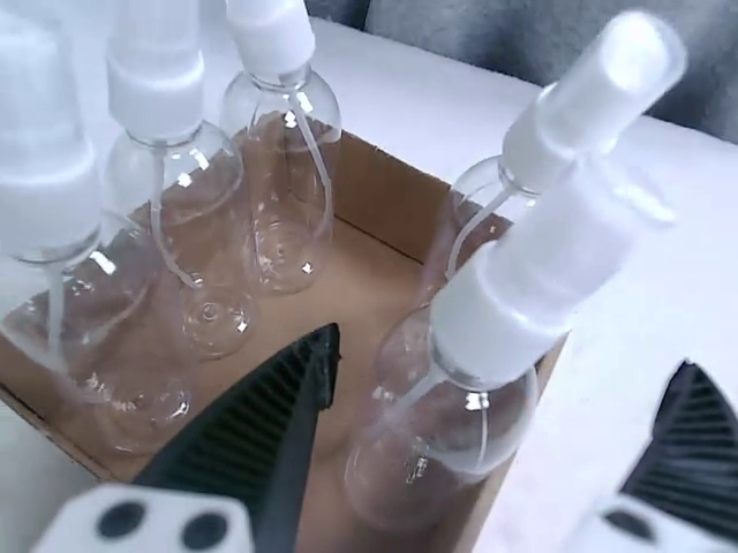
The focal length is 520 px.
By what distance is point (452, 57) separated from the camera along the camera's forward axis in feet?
1.19

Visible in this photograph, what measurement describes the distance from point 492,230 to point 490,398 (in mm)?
59

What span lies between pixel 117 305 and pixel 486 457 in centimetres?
9.8

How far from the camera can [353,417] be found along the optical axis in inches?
8.23

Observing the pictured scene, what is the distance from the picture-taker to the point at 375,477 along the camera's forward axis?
0.530ft

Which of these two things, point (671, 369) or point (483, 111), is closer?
point (671, 369)

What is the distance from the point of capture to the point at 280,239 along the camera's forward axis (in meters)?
0.23

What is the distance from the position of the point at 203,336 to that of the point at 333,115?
10.4 centimetres

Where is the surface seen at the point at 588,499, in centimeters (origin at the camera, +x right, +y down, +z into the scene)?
(8.2, 8.8, 20.5)

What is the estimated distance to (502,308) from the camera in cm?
9.6

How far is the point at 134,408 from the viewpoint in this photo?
179 mm

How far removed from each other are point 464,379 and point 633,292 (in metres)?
0.20

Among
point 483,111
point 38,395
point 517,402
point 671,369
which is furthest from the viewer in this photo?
point 483,111

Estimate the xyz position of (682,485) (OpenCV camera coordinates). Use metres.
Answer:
(0.047, 0.033, 0.081)

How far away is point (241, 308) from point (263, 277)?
0.062 feet

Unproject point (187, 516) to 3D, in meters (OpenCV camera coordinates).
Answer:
(-0.027, 0.033, 0.072)

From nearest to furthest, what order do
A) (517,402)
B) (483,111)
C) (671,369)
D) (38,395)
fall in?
(517,402)
(38,395)
(671,369)
(483,111)

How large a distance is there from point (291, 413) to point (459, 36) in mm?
317

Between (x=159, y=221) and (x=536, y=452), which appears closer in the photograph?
(x=159, y=221)

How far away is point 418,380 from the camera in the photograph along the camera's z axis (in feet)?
0.38

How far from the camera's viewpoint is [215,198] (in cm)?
16.1

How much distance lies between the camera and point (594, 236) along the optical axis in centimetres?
8.3
